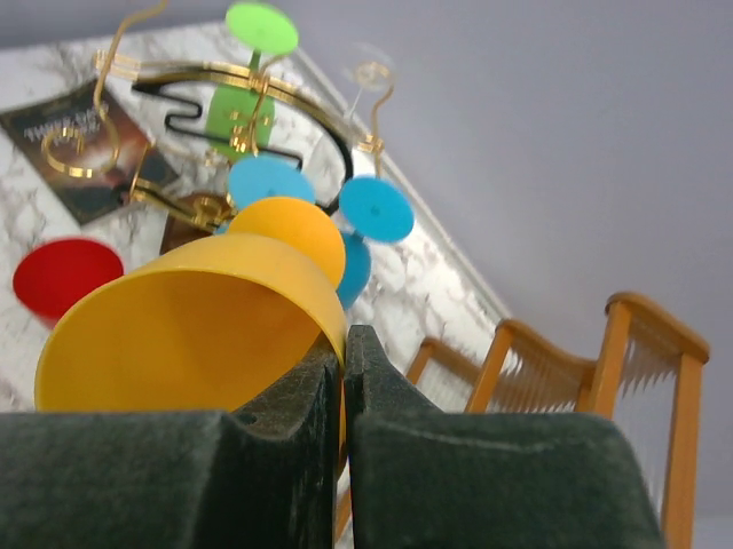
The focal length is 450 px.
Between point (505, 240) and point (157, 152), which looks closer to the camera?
point (157, 152)

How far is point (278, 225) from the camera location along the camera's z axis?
261 mm

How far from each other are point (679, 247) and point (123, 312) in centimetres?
59.7

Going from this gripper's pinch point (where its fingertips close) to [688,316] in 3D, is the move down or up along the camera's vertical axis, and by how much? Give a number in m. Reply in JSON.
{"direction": "down", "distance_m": 0.031}

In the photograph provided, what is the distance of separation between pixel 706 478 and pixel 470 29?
71.4 cm

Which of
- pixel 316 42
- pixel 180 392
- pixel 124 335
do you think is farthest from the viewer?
pixel 316 42

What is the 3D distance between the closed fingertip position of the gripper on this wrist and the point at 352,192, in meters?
0.282

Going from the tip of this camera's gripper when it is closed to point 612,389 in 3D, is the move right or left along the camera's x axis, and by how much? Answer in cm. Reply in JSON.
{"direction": "right", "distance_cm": 21.3}

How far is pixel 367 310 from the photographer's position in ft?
2.204

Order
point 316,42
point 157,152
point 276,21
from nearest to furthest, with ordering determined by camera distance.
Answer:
point 276,21 < point 157,152 < point 316,42

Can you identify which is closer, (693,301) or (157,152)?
(693,301)

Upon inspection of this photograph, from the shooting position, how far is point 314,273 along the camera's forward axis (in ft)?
0.510

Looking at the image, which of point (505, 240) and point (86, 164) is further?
point (505, 240)

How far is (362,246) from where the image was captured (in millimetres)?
473

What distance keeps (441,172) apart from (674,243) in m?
0.358

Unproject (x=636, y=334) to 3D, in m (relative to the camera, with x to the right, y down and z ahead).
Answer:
(0.258, 0.056, 0.431)

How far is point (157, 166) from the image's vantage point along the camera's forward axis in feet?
2.096

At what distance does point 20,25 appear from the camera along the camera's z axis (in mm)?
674

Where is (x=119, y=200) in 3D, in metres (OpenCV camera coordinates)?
(-0.314, -0.096, 0.563)

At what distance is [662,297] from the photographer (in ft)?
1.880

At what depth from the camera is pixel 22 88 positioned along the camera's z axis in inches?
25.15

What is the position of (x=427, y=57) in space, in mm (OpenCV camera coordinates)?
(90, -334, 683)

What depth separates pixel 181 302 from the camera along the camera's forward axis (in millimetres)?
166

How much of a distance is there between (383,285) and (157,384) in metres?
0.551

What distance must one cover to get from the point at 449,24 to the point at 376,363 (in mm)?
656

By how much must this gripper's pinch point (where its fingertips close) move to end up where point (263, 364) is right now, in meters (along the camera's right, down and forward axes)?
(-0.037, 0.018, 0.038)

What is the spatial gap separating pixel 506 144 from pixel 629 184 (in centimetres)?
17.4
